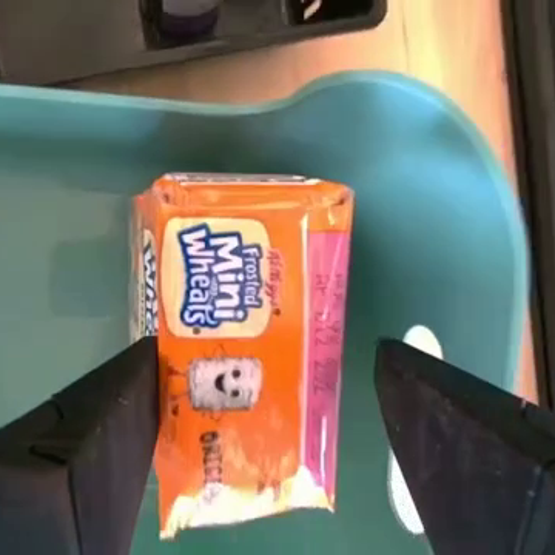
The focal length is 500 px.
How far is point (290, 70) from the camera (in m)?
0.21
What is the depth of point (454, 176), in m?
0.12
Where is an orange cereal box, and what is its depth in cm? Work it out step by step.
Location: (238, 236)
Edges: (159, 356), (341, 356)
Apparent size = 341 - 159 = 182 px
True size ≈ 3.6 cm
Distance = focal length · true size / apparent size = 500 · 3.6 / 182 = 9.9 cm
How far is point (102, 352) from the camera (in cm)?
21.5
